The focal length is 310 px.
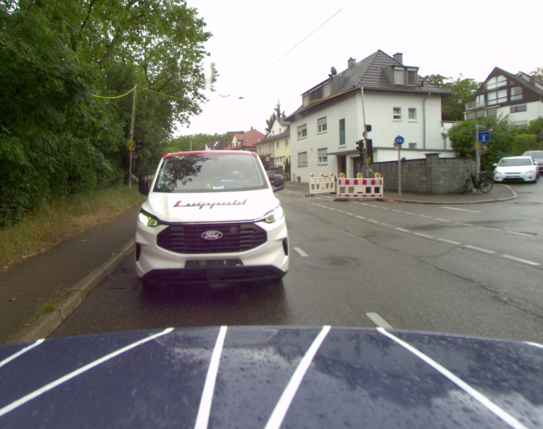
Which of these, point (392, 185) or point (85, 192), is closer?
point (85, 192)

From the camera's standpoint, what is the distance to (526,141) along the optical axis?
27.9 m

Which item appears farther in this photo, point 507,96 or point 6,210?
point 507,96

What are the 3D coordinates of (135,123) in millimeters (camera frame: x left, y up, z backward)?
(7620, 4986, -15583)

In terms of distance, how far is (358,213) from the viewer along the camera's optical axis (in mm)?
11767

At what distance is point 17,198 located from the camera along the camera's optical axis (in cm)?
693

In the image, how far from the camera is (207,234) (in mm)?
3357

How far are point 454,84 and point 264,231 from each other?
85899 millimetres

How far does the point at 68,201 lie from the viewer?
28.9ft

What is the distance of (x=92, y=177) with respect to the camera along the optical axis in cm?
1008

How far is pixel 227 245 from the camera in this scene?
3352 mm

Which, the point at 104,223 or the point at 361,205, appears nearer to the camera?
the point at 104,223

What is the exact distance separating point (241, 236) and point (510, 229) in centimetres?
834

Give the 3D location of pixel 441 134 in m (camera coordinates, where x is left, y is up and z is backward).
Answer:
(-13.85, 6.77, -27.26)

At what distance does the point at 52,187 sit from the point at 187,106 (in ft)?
57.5

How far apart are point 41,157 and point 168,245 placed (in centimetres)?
392

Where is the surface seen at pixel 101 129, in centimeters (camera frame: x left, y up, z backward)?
(411, 200, -661)

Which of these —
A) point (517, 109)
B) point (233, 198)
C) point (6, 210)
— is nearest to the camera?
point (233, 198)

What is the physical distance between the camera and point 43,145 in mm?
5613

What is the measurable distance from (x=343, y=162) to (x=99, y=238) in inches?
915

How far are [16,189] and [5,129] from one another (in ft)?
5.27

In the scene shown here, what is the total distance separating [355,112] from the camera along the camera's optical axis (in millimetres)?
24601

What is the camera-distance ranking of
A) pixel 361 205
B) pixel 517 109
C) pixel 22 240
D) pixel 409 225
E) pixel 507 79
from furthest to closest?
1. pixel 517 109
2. pixel 507 79
3. pixel 361 205
4. pixel 409 225
5. pixel 22 240
